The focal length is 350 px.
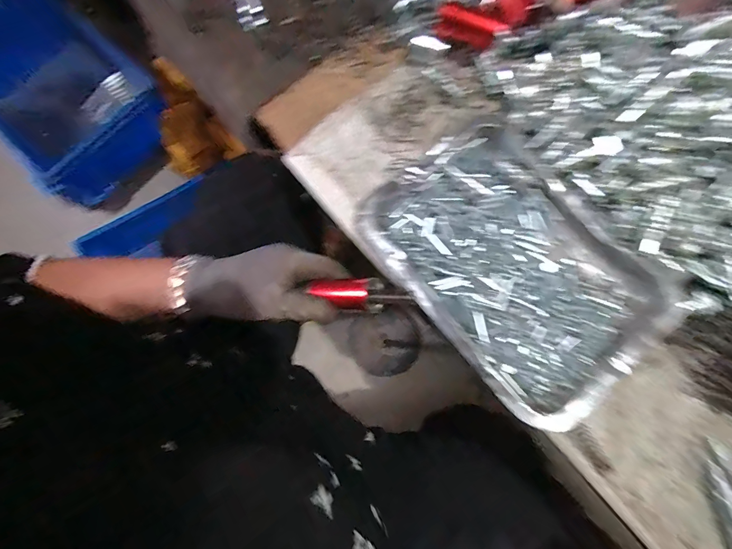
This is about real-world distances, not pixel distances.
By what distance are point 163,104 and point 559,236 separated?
82.6cm

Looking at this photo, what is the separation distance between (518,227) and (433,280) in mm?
106

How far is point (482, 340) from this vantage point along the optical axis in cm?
31.0

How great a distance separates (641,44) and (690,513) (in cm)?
40.9

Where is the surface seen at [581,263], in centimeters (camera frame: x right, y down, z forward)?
(21.0, -1.1, 34.2)

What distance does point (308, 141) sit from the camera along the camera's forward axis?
0.359 meters

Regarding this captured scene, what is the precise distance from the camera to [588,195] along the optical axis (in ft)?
1.096

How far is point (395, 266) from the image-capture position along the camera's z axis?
1.030ft

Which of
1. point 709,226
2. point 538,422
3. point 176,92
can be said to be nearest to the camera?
point 538,422

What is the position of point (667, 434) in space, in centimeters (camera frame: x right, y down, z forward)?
(26.8, 14.3, 31.4)

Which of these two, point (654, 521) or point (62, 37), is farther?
point (62, 37)

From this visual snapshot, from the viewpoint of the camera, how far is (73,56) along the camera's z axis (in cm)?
86.5

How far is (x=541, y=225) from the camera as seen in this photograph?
348mm

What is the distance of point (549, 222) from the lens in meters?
0.347

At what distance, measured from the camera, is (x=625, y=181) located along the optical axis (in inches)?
12.83

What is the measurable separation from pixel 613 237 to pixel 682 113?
0.107 metres

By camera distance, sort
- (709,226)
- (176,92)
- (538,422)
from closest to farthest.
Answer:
(538,422), (709,226), (176,92)

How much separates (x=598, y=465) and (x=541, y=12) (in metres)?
0.428

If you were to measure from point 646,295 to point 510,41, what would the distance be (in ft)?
0.934

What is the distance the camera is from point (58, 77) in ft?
2.993

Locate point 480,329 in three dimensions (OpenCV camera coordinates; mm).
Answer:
(102, 49, 313)

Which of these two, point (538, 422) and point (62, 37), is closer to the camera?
point (538, 422)

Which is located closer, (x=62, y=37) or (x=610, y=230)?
(x=610, y=230)
